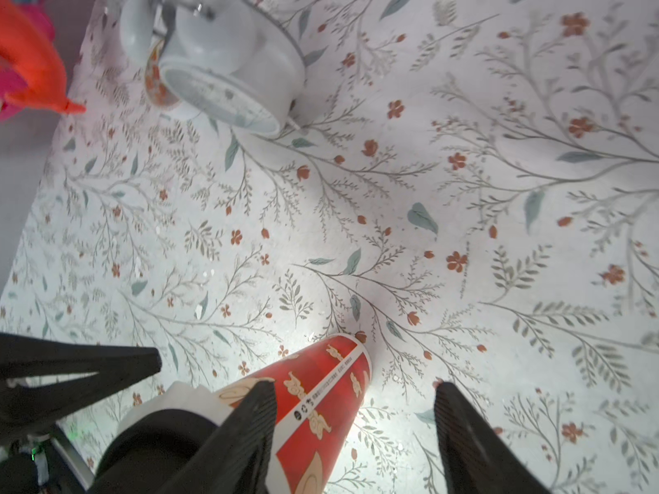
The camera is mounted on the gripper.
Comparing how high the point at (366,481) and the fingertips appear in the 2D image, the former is lower.
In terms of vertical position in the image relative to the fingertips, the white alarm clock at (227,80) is further up.
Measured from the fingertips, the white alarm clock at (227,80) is 21.3 cm away.
